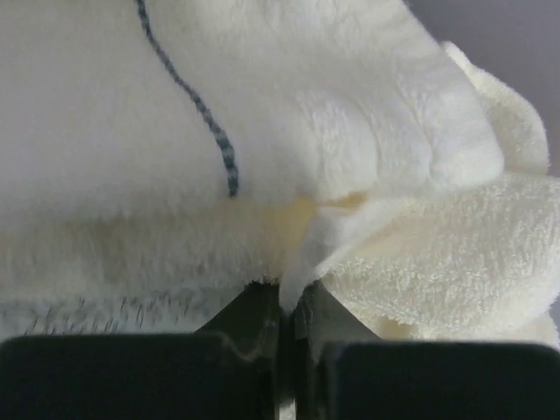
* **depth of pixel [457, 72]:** 123 millimetres.
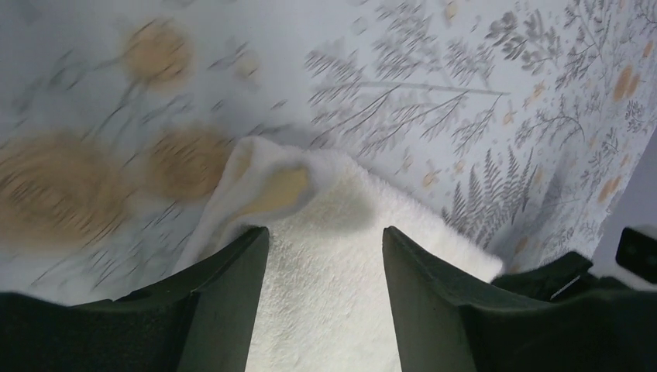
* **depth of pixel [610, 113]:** 376 millimetres.
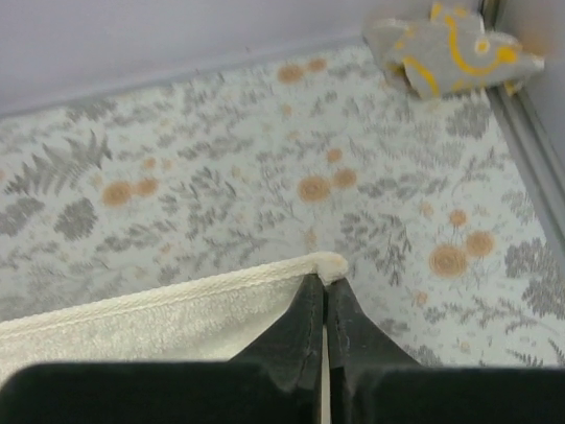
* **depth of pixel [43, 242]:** 609 millimetres.
